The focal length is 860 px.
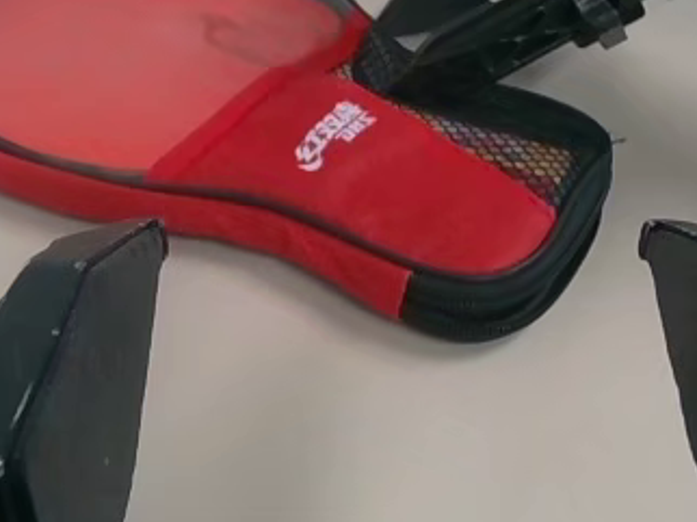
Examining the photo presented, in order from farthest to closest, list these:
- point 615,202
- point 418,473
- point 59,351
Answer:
1. point 615,202
2. point 418,473
3. point 59,351

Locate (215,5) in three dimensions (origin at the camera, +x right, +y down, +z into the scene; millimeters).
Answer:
(-56, -108, 352)

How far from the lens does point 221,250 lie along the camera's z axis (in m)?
0.273

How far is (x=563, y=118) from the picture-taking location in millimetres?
296

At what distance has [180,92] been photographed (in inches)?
12.24

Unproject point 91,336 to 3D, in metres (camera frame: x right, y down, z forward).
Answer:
(-0.022, 0.007, 0.076)

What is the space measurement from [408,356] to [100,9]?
0.202m

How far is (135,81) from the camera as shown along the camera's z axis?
314 millimetres

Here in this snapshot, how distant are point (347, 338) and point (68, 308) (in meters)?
0.181

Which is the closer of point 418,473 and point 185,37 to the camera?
point 418,473

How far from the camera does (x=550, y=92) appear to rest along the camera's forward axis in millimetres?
335

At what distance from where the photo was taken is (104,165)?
0.274m

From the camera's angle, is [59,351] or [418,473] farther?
[418,473]

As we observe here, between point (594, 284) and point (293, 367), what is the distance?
0.320 feet

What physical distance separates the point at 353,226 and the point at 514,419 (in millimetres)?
71

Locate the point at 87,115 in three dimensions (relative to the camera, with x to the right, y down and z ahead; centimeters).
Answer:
(-9.1, -5.1, 29.6)

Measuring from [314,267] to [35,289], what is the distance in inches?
7.18

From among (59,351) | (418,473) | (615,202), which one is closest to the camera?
(59,351)

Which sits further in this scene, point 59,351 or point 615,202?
point 615,202

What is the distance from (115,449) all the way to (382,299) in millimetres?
168

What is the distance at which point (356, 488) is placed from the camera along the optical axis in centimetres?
21.7

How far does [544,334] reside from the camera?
9.98 inches

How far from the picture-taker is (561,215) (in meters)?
0.268
